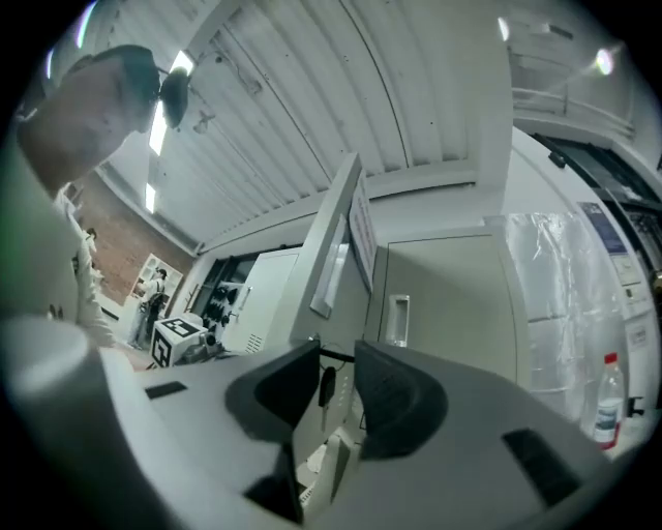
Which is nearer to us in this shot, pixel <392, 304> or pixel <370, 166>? pixel <392, 304>
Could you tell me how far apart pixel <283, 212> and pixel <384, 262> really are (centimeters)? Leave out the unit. 171.7
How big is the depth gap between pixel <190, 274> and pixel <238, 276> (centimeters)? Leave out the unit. 62.3
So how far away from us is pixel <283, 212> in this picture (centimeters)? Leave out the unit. 178.6
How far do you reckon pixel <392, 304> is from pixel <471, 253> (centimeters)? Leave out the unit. 21.0
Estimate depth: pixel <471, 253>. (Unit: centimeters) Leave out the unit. 27.8
